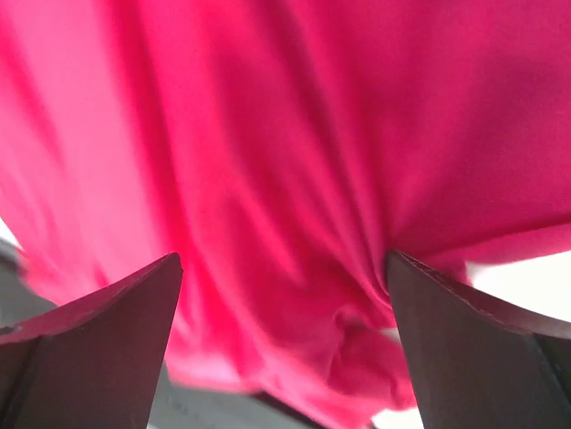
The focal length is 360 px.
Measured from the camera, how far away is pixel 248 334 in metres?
0.196

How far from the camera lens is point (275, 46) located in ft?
0.394

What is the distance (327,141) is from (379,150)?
19 mm

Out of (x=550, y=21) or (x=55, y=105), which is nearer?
(x=550, y=21)

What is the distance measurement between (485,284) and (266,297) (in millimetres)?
93

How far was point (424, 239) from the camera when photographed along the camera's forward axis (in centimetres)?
13.5

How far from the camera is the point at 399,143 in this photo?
123mm

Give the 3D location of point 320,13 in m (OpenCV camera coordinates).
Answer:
(0.011, -0.062, 0.110)

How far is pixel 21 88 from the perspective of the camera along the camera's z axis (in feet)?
0.572

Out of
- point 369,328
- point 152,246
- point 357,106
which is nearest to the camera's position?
point 357,106

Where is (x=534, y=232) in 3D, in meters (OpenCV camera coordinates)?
(0.084, 0.006, 0.119)

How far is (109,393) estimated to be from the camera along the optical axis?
0.088 meters

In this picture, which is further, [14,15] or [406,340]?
[14,15]

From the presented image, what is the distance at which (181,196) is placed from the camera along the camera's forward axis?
166mm

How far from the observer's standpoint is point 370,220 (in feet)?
0.446

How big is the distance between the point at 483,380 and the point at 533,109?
3.08 inches

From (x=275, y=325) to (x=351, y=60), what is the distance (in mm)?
117

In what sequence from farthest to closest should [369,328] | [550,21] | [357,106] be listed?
[369,328], [357,106], [550,21]

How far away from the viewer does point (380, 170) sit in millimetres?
129

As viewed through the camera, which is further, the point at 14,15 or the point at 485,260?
the point at 14,15

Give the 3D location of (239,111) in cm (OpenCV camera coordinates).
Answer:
(-1.7, -3.9, 13.5)

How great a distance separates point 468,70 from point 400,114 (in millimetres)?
23

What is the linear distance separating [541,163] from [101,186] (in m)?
0.192
